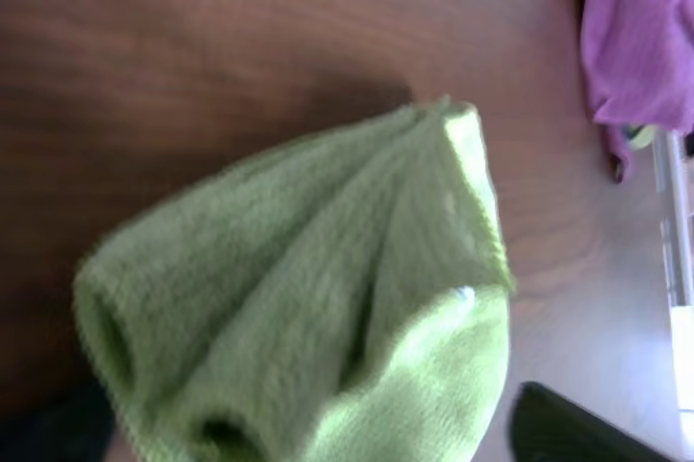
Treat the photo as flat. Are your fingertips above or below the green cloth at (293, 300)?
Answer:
below
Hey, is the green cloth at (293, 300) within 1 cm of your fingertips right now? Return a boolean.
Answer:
false
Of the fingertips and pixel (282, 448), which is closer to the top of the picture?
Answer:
the fingertips
